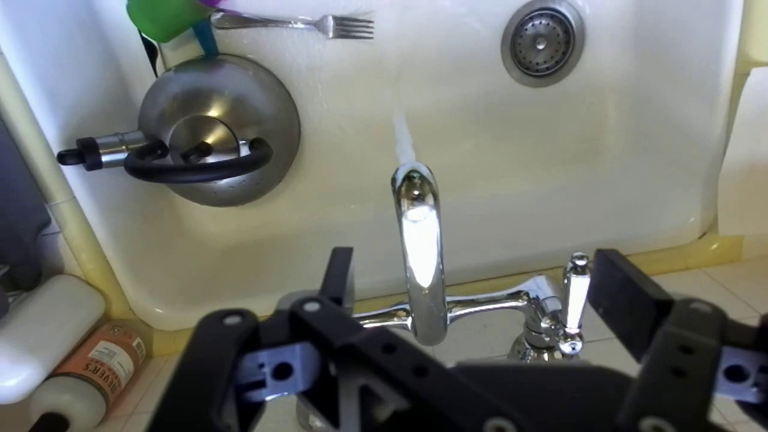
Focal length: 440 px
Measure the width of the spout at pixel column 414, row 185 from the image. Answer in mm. Approximately 25 mm.
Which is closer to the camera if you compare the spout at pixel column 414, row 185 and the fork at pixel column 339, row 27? The spout.
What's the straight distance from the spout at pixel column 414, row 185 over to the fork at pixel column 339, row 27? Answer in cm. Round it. Approximately 38 cm.
